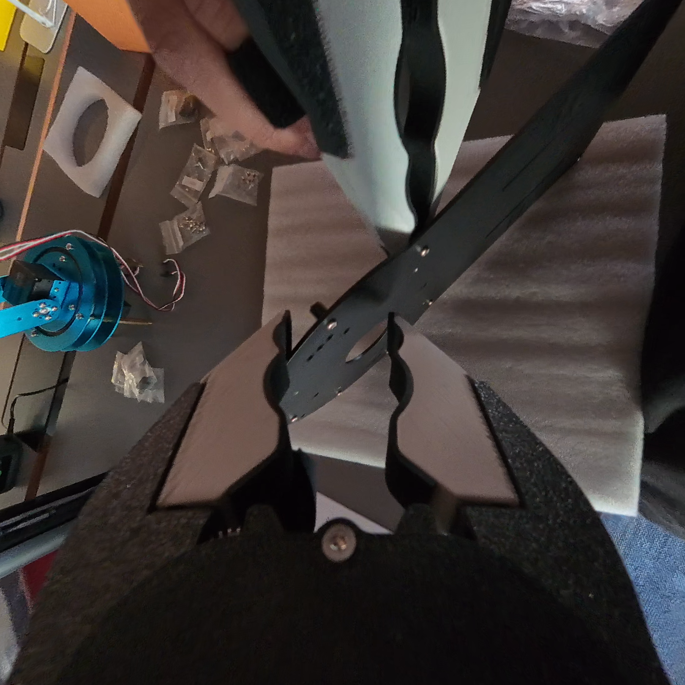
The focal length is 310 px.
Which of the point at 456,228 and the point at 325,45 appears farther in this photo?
the point at 456,228

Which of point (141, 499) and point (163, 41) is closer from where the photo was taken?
point (141, 499)

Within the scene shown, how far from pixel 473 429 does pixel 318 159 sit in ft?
0.99

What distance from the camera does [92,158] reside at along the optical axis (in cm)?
38.1

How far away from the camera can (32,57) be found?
0.88 metres

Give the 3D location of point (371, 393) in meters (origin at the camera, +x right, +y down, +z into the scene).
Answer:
(0.027, 0.047, 0.274)

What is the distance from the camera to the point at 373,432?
27.3cm

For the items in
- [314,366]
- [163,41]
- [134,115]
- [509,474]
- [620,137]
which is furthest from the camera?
[134,115]

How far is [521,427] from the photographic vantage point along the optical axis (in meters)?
0.08

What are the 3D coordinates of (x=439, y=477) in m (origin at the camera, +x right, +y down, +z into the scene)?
(0.021, 0.029, 0.066)

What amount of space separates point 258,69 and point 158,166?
1.190 feet

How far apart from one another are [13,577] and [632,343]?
70.5cm

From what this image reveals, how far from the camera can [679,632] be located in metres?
1.02

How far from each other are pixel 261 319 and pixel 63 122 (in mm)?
399

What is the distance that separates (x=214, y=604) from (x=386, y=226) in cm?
12.1

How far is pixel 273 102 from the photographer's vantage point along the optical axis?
0.315ft

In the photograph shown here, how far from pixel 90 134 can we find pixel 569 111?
0.54 metres

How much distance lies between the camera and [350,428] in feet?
0.92

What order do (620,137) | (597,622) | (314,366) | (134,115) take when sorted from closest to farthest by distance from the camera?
1. (597,622)
2. (314,366)
3. (620,137)
4. (134,115)

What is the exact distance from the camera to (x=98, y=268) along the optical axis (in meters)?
0.30

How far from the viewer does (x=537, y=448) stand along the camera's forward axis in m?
0.07

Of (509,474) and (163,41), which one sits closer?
(509,474)

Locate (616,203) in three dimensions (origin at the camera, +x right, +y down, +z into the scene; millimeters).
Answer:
(195, -99, 218)
